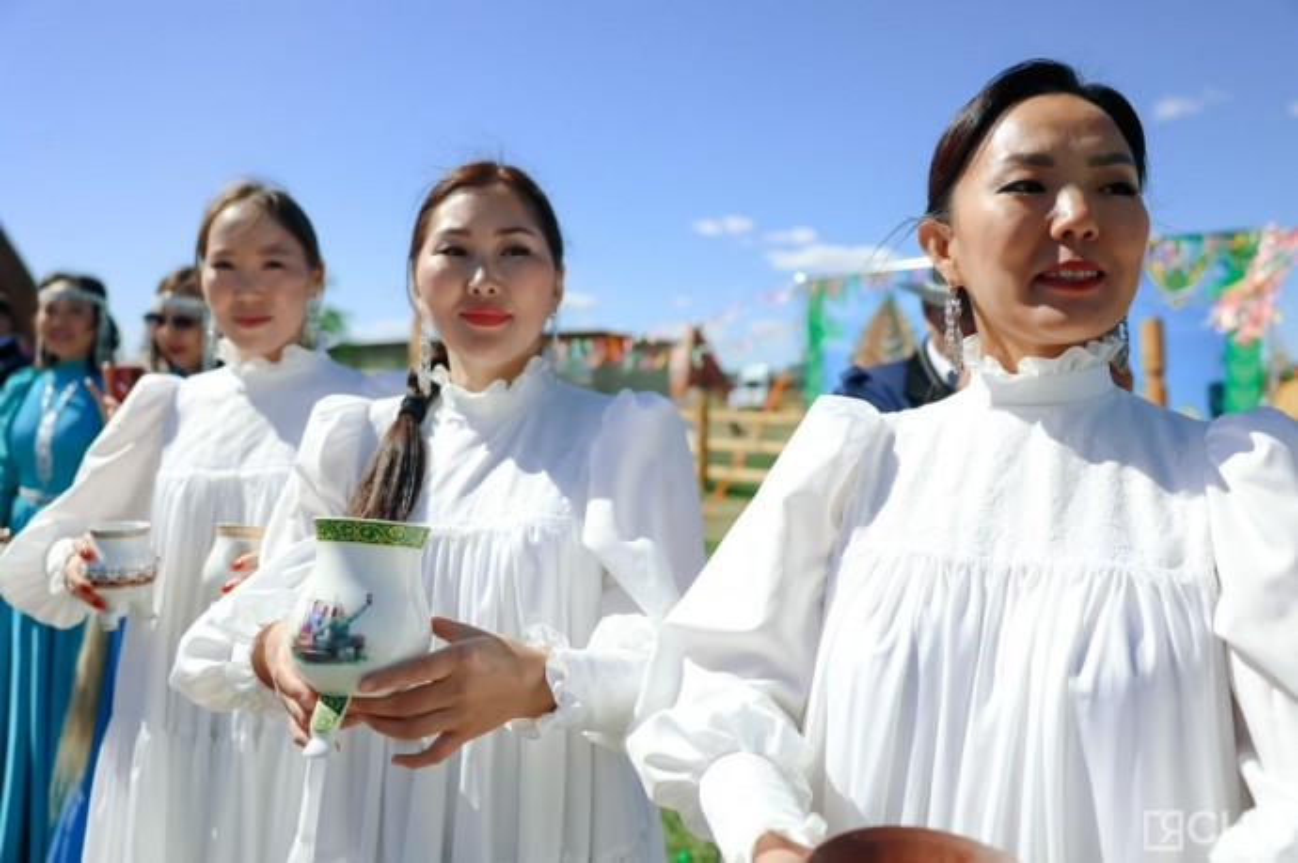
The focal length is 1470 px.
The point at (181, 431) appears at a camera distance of 2.3 m.
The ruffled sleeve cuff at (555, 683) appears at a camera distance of 1.5 m.
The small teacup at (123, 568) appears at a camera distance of 2.0 m.
